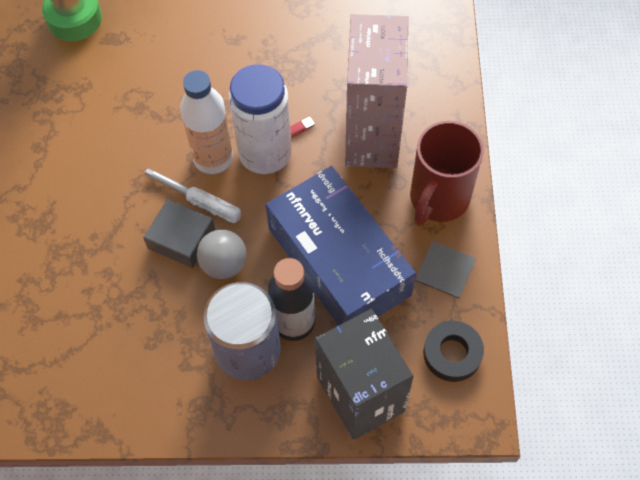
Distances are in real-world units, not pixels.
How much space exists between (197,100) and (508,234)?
94.4 cm

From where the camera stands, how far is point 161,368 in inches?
41.02

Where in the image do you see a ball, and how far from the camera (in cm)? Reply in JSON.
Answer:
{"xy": [221, 254], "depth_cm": 104.4}

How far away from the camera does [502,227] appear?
5.988ft

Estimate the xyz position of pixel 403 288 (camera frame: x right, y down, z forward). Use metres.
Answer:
(0.093, 0.054, 1.036)

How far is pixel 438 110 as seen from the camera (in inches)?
46.89

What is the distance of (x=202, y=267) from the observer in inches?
41.74

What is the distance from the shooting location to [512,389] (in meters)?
1.026

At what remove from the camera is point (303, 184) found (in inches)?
42.13

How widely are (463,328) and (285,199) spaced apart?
0.248 m

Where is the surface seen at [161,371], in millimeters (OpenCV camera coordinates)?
(-177, 147, 1040)

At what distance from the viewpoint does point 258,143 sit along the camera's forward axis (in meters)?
1.083

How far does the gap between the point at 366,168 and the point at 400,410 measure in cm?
31.5

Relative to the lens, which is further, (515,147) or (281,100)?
(515,147)

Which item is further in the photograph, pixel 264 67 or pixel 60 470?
pixel 60 470

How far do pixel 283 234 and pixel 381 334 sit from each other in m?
0.199

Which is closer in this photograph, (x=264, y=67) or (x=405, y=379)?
(x=405, y=379)

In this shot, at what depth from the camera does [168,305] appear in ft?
3.529
